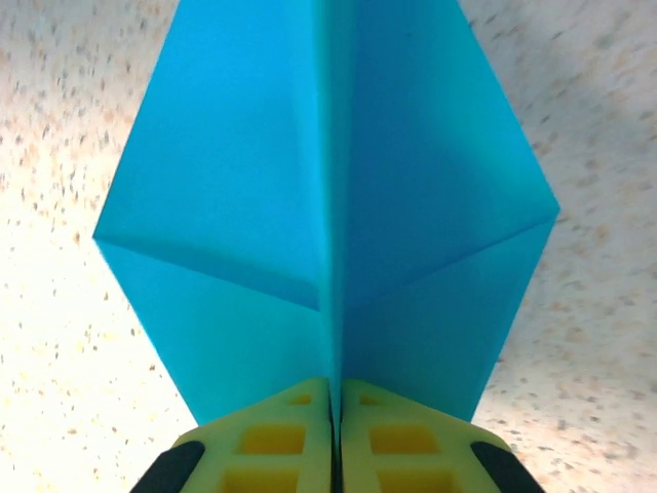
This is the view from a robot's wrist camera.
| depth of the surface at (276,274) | 0.091 m |
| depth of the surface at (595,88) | 0.110 m |
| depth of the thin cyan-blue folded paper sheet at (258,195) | 0.090 m |
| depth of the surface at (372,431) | 0.068 m |
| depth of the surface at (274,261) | 0.091 m |
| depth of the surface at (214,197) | 0.090 m |
